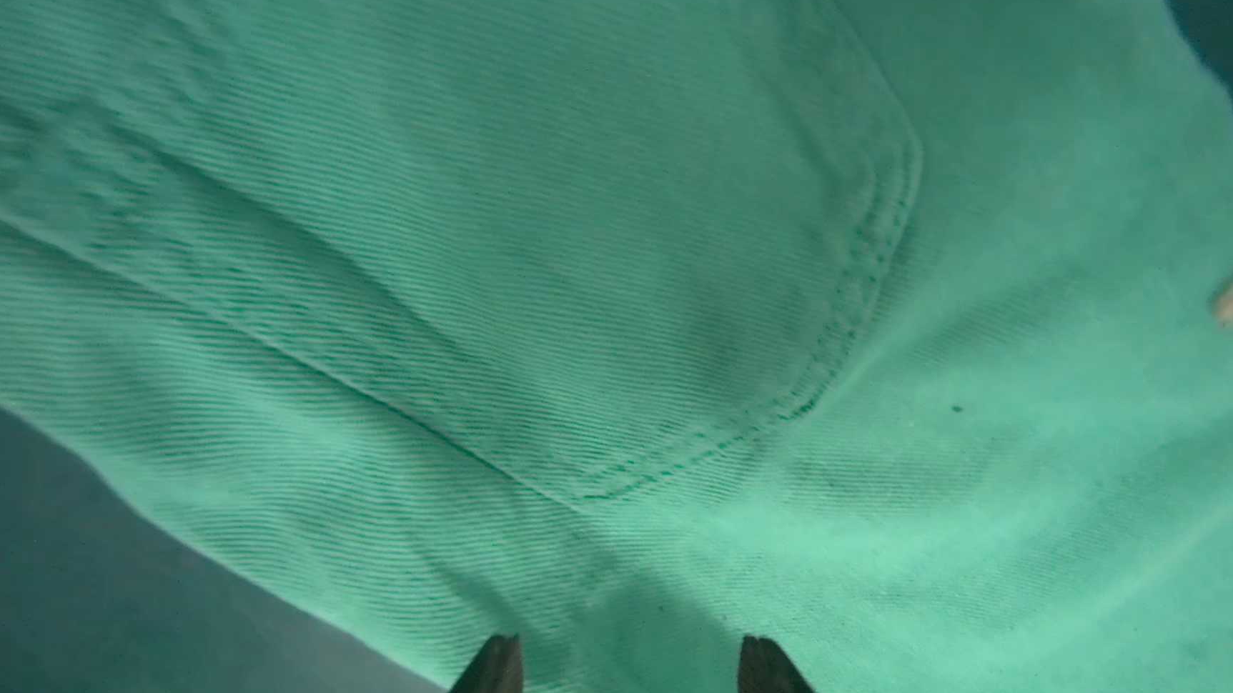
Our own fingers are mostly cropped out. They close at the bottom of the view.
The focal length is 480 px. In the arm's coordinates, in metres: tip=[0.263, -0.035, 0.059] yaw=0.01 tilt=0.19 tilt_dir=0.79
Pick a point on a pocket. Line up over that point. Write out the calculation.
Pocket: at (551, 207)
Spot straight below the gripper: (616, 543)
Offset right in the picture ~ -0.012 m
Offset up in the picture ~ 0.082 m
Picture right, in the arm's axes = (cos(yaw), sin(yaw)) = (cos(0.01), sin(0.01)) = (1.000, 0.010)
Picture up, in the arm's axes = (-sin(yaw), cos(yaw)) = (-0.010, 1.000)
Move = offset right * picture right + offset up * picture up = -0.012 * (1.000, 0.010) + 0.082 * (-0.010, 1.000) = (-0.013, 0.082) m
Target = tip + move = (0.263, -0.035) + (-0.013, 0.082) = (0.250, 0.047) m
Distance to move = sqrt((-0.013)**2 + 0.082**2) = 0.083 m
Lined up to begin with (within 0.02 m)? 0.083 >= 0.02, so no
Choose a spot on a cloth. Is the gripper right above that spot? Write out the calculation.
Cloth: at (622, 321)
Spot straight below the gripper: (616, 543)
Offset right in the picture ~ 0.003 m
Offset up in the picture ~ 0.059 m
Picture right, in the arm's axes = (cos(yaw), sin(yaw)) = (cos(0.01), sin(0.01)) = (1.000, 0.010)
Picture up, in the arm's axes = (-sin(yaw), cos(yaw)) = (-0.010, 1.000)
Move = offset right * picture right + offset up * picture up = 0.003 * (1.000, 0.010) + 0.059 * (-0.010, 1.000) = (0.002, 0.059) m
Target = tip + move = (0.263, -0.035) + (0.002, 0.059) = (0.265, 0.024) m
Distance to move = sqrt(0.002**2 + 0.059**2) = 0.059 m
Lined up (within 0.02 m)? 0.059 >= 0.02, so no
